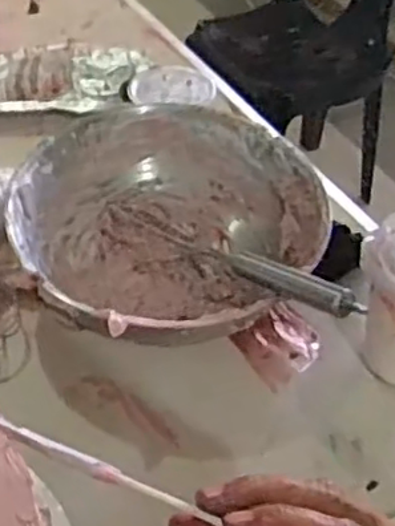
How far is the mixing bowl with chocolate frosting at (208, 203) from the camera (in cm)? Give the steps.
Edges: (3, 219), (331, 219)
True size: about 26.4 cm
Size in the image = 331 - 3 = 328 px
Focal length: about 790 px
Depth = focal length * true size / size in the image = 790 * 26.4 / 328 = 63.6 cm
